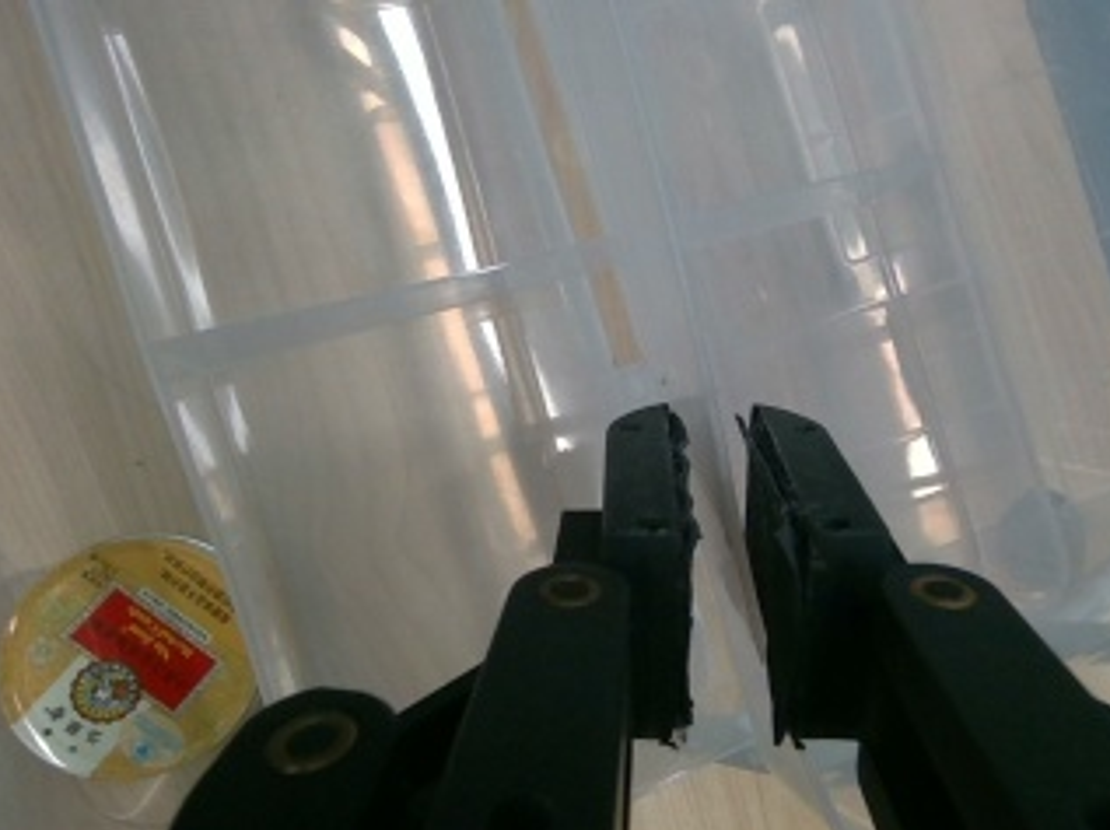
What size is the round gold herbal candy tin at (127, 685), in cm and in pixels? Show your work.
Physical size ≈ 6.7 cm
Edges: (81, 555), (159, 773)
Apparent size = √((159 − 81)² + (773 − 555)²) = 232 px
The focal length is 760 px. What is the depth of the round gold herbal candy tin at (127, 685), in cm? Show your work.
Distance from the camera = focal length × physical size / apparent size = 760 × 6.7 / 232 = 21.9 cm
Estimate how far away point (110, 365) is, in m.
0.246
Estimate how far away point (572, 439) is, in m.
0.286
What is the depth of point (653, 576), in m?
0.078
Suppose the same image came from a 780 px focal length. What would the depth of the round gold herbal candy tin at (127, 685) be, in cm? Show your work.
Distance from the camera = focal length × physical size / apparent size = 780 × 6.7 / 232 = 22.5 cm
